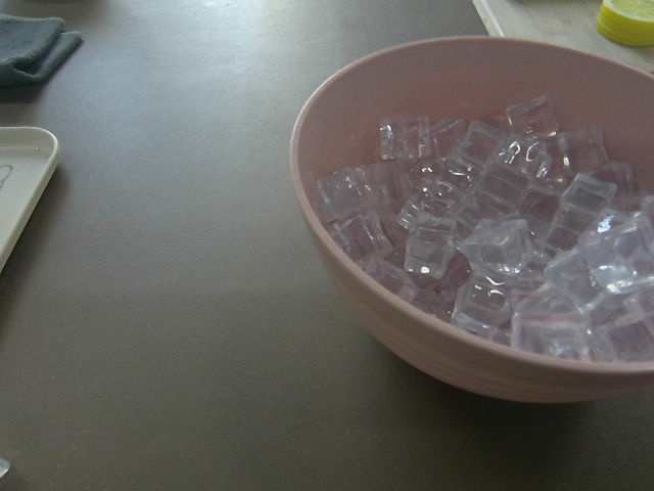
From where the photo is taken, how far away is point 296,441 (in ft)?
0.703

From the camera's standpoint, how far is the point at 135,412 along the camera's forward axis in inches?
8.73

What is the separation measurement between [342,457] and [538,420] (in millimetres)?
93

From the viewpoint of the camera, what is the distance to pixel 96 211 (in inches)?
11.97

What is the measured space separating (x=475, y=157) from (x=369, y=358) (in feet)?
0.400

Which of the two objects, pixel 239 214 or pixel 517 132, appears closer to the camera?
pixel 517 132

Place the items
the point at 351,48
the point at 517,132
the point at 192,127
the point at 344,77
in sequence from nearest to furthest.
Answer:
the point at 344,77 → the point at 517,132 → the point at 192,127 → the point at 351,48

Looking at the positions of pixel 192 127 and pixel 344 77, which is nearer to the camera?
pixel 344 77

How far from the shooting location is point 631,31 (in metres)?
0.411

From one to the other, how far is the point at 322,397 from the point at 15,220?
0.704 feet

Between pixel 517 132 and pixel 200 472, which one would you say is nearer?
pixel 200 472

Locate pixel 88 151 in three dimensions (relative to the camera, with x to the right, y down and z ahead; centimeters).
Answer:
(-17.2, -6.9, 34.2)

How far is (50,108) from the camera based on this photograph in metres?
0.375

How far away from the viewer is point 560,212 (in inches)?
9.17

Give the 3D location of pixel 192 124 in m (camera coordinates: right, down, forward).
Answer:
(-0.103, -0.095, 0.364)

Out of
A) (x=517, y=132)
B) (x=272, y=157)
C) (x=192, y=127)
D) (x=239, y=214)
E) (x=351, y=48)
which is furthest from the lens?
(x=351, y=48)

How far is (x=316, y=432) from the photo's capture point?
217mm

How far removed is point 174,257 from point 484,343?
198mm

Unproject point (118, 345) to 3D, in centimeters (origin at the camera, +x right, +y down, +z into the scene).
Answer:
(-10.8, 5.0, 24.4)

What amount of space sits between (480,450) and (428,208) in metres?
0.114

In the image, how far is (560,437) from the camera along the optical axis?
21.6 centimetres

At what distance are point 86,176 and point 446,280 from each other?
0.254 m

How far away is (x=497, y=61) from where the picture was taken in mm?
261
